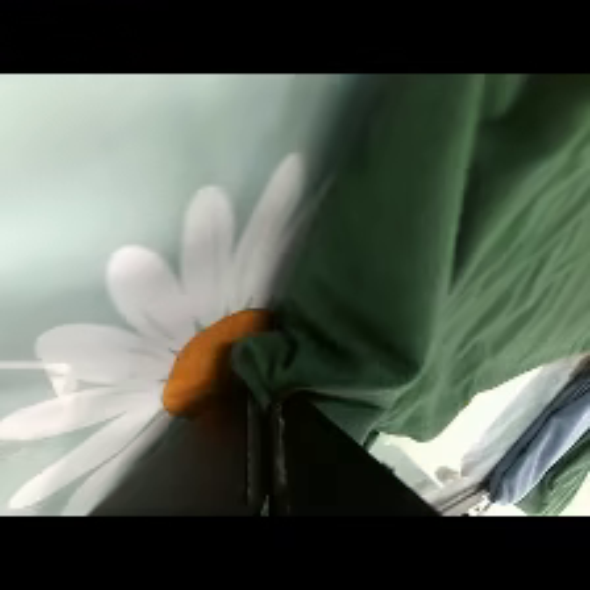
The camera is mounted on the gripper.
depth reading for the spot at (206, 159): 124 mm
lens-to-spot at (127, 148) distance: 110 mm
estimated 3D distance, the spot at (177, 196) to the spot at (206, 159): 9 mm
3D dist the spot at (127, 148) to the spot at (154, 275): 31 mm
depth reading for the spot at (22, 327): 119 mm
distance between the spot at (219, 351) and the spot at (22, 327): 57 mm
the spot at (219, 351) depth (from camera): 165 mm
distant one of the spot at (306, 264), the spot at (177, 196): The spot at (306, 264)
